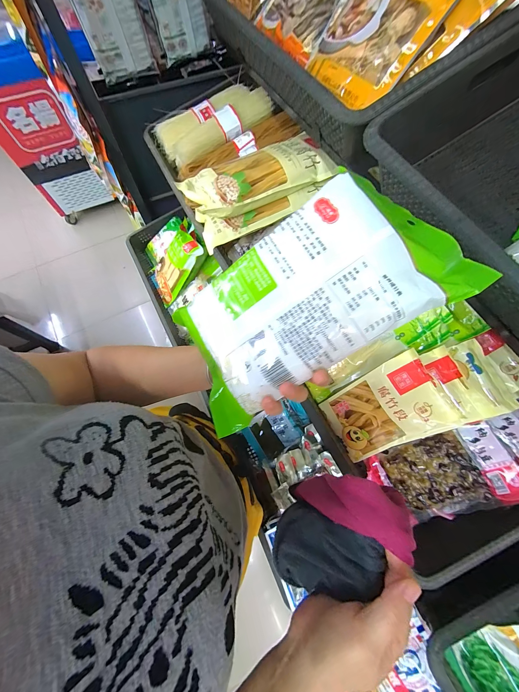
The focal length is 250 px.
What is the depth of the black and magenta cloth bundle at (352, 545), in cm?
25.5
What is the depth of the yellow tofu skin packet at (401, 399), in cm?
42.2
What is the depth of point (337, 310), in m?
0.209
